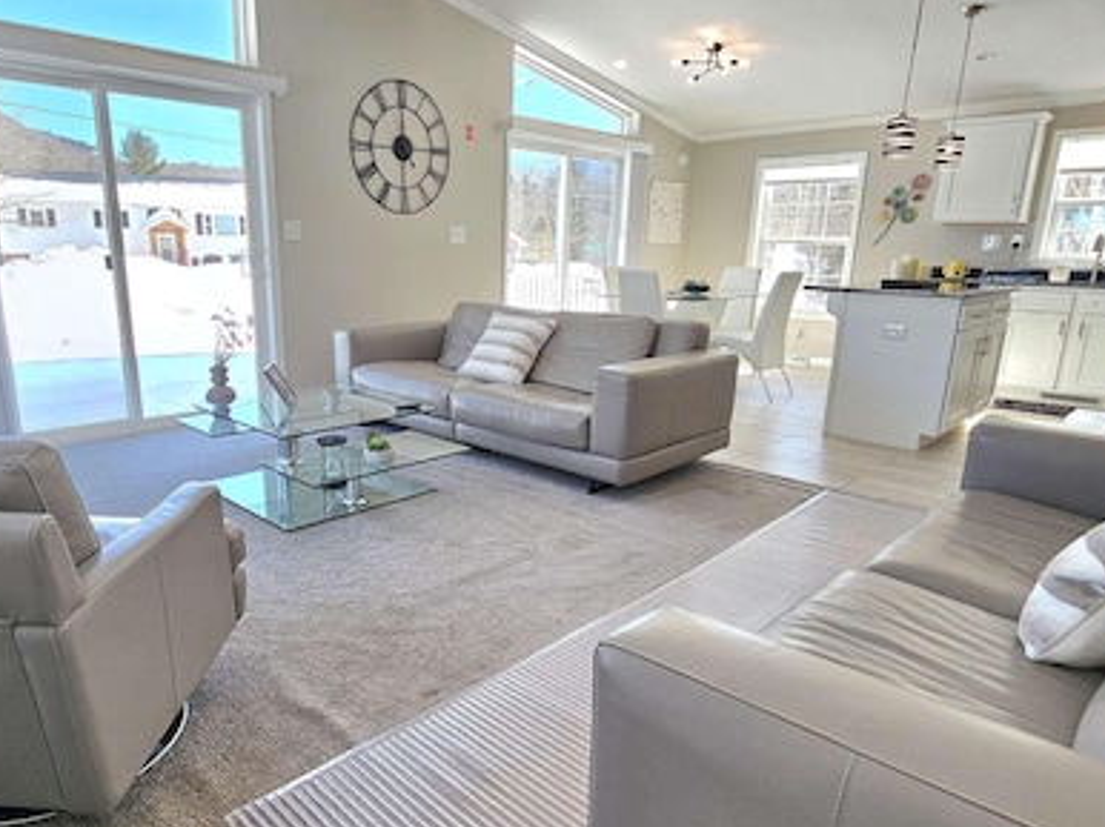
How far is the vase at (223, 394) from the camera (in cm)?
326.8
